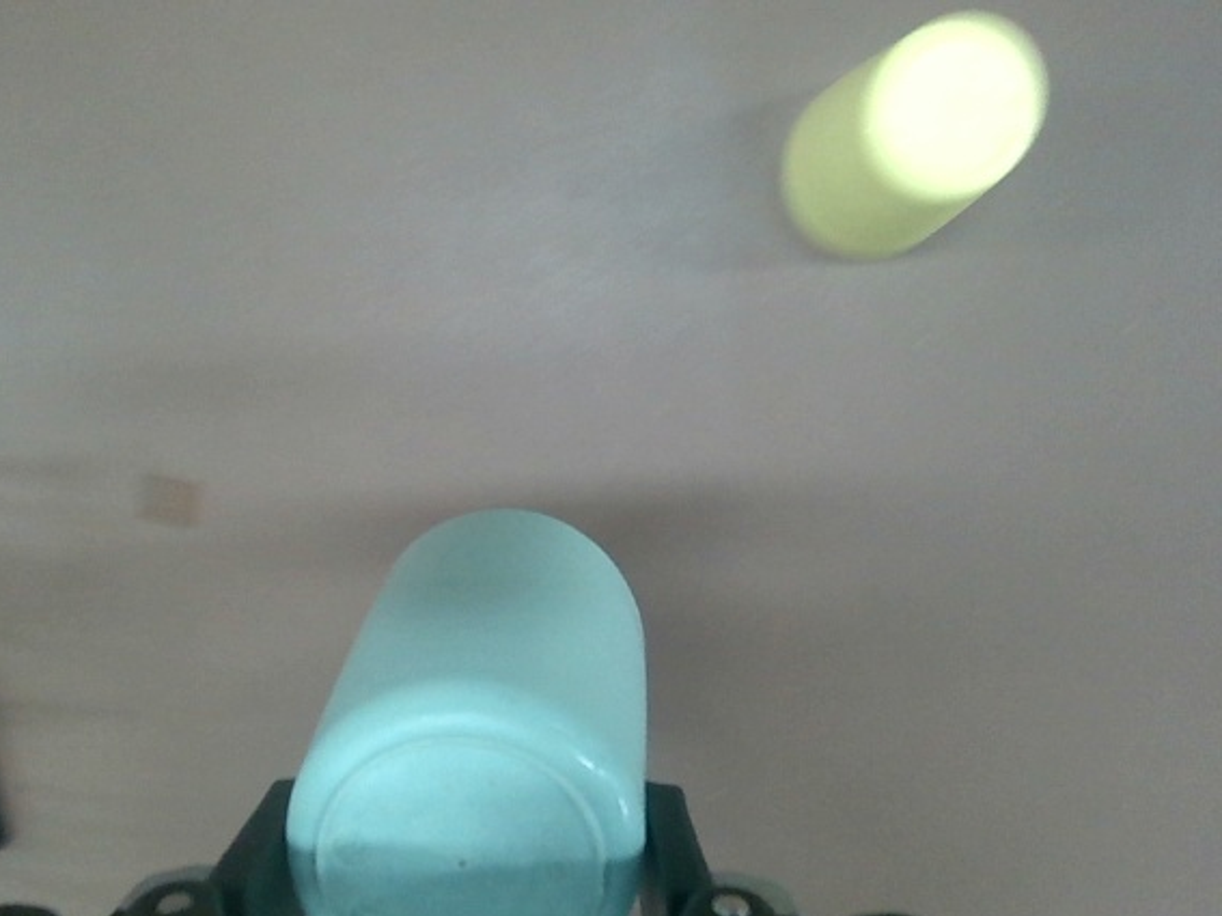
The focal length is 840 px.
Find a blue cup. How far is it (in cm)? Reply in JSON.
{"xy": [468, 802], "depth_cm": 12.1}
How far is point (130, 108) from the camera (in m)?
0.368
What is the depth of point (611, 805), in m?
0.121
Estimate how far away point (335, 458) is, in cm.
39.2
